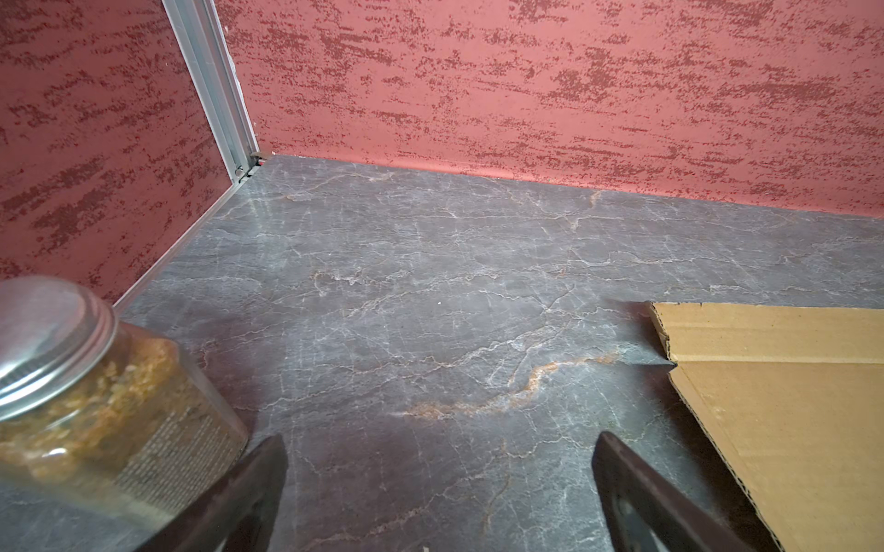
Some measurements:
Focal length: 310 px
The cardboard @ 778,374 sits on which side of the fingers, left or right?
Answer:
right
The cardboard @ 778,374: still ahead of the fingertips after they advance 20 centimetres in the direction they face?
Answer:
nope
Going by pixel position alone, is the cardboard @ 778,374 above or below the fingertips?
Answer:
above
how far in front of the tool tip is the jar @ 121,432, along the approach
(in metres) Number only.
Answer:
0.01
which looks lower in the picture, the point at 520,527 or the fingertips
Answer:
the point at 520,527
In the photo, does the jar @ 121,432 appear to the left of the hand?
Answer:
yep
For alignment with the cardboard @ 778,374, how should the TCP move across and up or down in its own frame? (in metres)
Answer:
0.26 right, then 0.08 down
